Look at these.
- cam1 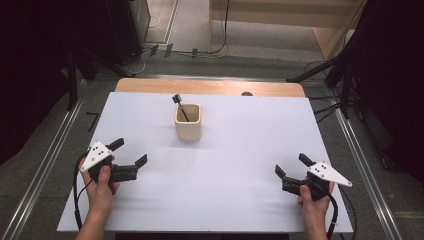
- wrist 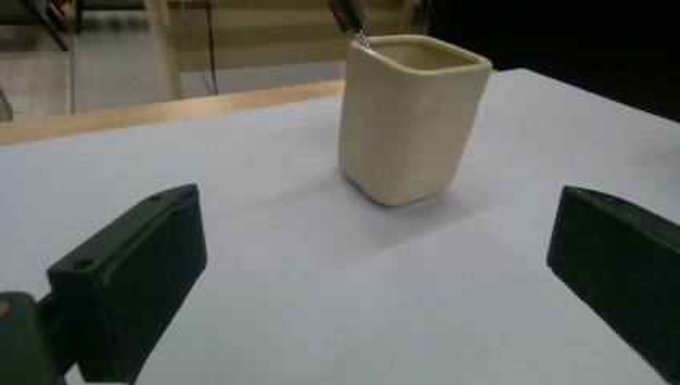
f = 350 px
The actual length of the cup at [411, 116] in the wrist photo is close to 13.5cm.
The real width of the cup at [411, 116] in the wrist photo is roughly 9.6cm.
